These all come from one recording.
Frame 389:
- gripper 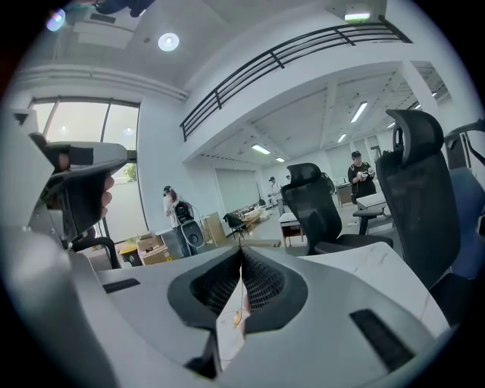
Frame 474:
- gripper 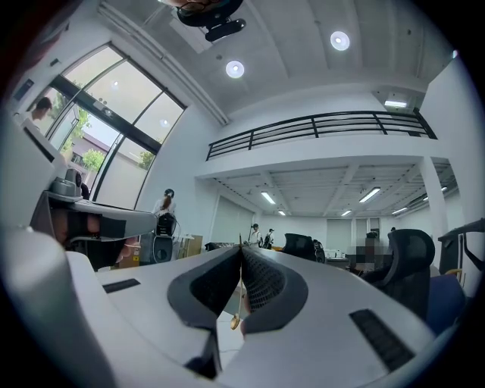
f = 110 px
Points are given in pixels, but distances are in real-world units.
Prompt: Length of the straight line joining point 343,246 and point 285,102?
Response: 6.69 metres

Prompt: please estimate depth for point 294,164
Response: 1.86 metres

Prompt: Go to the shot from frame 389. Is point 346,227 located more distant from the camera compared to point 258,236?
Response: no

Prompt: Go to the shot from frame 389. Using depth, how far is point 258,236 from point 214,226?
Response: 1.27 metres

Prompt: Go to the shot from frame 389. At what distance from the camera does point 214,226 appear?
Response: 3.02 metres

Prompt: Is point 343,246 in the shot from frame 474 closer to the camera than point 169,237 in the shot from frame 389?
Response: no

